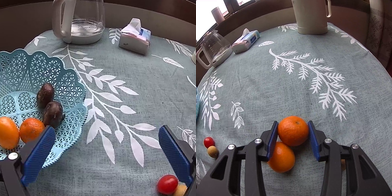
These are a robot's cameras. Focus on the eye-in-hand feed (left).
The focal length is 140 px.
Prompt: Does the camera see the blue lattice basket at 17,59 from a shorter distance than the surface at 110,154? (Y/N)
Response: N

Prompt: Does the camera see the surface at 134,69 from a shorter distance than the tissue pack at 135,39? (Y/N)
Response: Y

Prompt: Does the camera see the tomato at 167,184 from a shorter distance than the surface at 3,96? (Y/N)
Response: Y

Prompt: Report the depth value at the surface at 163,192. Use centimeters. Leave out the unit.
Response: 13.2

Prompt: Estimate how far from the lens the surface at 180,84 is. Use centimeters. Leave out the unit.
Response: 31.2

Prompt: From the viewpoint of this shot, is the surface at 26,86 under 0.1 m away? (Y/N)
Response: N

